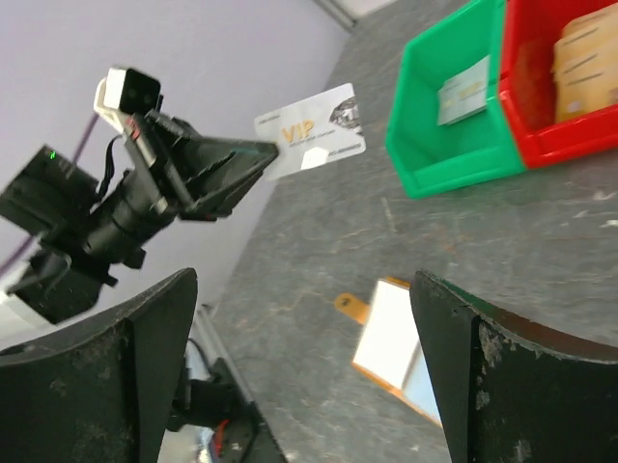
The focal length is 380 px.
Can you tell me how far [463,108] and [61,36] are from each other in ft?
2.178

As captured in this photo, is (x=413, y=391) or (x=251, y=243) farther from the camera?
(x=251, y=243)

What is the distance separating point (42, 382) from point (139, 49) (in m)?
0.776

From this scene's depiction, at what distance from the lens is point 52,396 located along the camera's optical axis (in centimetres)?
6.5

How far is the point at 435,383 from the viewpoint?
0.122 m

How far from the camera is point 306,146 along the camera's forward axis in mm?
292

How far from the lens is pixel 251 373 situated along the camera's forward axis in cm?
57.4

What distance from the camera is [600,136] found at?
26.5 centimetres

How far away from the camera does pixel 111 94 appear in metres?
0.337

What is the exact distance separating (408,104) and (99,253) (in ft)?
1.146

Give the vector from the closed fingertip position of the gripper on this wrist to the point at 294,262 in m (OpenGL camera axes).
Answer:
(-0.019, -0.030, -0.453)

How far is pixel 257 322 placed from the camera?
2.035 ft

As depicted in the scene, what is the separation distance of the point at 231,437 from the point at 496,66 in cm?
54.5

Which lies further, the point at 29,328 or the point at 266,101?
the point at 266,101

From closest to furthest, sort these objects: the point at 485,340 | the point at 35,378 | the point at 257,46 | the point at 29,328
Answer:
the point at 35,378
the point at 485,340
the point at 29,328
the point at 257,46

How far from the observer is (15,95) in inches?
24.73

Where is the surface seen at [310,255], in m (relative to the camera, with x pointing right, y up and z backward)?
(0.005, -0.034, -0.575)

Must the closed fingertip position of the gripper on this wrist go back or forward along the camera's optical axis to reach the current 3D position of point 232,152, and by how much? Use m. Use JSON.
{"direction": "forward", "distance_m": 0.158}

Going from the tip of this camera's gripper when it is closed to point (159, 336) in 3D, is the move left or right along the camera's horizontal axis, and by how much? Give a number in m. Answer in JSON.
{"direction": "left", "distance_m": 0.042}

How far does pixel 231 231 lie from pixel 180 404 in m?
0.412

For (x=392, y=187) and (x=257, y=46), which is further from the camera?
(x=257, y=46)

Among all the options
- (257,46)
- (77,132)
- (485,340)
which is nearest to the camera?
(485,340)

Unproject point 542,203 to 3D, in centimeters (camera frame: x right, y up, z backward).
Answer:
(19.8, 2.5, -31.6)

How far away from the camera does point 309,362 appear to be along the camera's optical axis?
0.476 metres

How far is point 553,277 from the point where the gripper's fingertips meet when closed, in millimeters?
233

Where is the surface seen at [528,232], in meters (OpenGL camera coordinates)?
(0.185, 0.000, -0.314)

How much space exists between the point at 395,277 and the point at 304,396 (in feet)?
0.606
